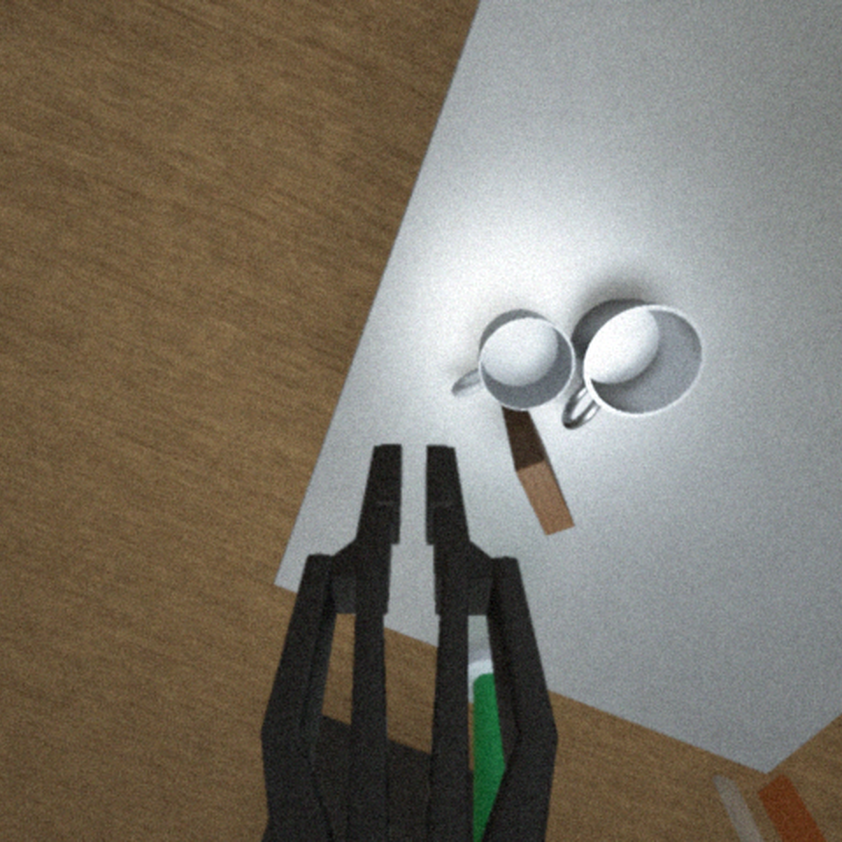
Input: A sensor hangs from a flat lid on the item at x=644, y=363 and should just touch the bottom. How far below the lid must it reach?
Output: Roughly 7 centimetres
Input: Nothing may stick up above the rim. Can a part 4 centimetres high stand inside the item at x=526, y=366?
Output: Yep
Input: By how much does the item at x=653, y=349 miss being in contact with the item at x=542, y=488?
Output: Roughly 2 centimetres
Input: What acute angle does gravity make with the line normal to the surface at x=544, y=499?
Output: Roughly 0°
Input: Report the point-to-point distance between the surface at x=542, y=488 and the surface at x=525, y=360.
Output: Roughly 15 centimetres
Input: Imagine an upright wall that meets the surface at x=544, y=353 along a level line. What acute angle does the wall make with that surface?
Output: Roughly 89°
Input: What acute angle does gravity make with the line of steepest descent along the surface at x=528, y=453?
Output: Roughly 0°
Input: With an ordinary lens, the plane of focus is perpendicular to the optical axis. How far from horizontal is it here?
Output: Roughly 23°
